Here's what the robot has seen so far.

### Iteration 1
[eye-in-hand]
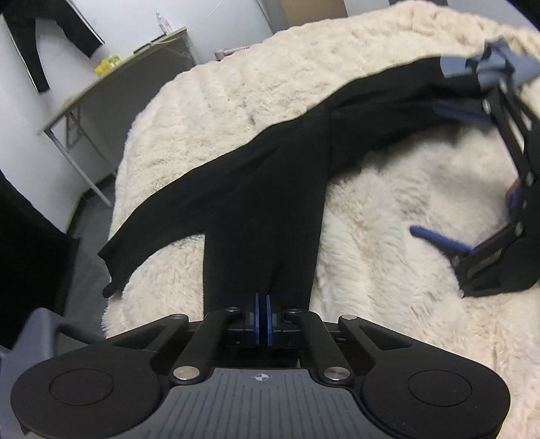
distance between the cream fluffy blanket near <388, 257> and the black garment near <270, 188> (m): 0.111
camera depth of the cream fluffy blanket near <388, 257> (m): 0.158
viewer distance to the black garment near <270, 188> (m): 0.213

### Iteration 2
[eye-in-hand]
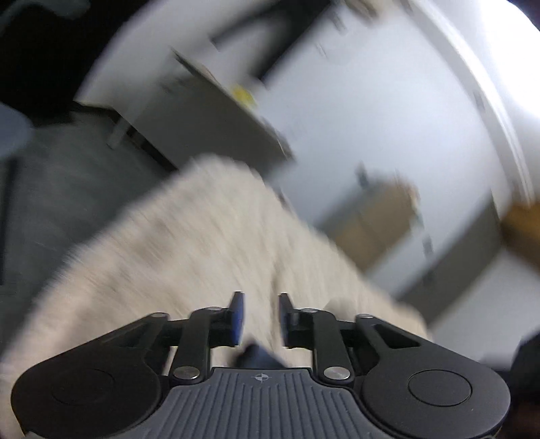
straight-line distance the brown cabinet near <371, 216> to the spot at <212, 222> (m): 1.340
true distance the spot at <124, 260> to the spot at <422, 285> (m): 2.513
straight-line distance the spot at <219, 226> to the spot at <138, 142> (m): 1.754

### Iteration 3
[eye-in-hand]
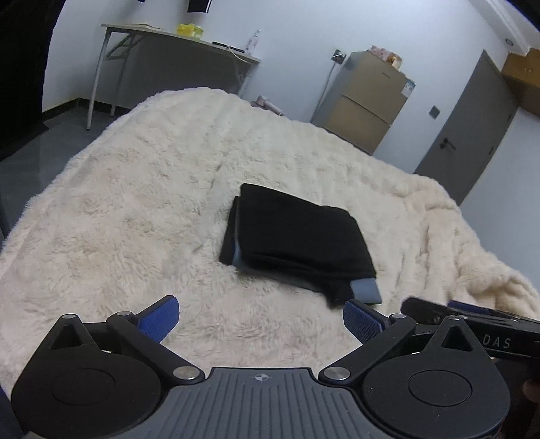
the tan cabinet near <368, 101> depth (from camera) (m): 1.246
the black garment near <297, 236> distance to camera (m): 0.351
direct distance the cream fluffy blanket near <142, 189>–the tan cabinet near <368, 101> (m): 1.442
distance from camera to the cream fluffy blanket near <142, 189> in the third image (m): 0.317
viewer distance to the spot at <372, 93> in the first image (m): 0.250
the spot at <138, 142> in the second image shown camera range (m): 1.713
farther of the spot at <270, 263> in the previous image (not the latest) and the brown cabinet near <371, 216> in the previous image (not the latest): brown cabinet near <371, 216> in the previous image (not the latest)
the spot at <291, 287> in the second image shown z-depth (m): 0.476
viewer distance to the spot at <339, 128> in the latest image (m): 1.380
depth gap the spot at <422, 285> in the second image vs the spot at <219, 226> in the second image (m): 1.659
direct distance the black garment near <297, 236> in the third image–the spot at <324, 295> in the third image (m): 0.089
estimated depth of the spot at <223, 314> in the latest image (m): 0.248
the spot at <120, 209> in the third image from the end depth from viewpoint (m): 0.341
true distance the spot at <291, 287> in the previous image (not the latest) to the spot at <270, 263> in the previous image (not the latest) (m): 0.061
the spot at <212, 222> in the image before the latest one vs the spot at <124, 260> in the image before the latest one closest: spot at <124, 260> in the image before the latest one
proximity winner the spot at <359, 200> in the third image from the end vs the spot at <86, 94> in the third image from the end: spot at <359, 200> in the third image from the end
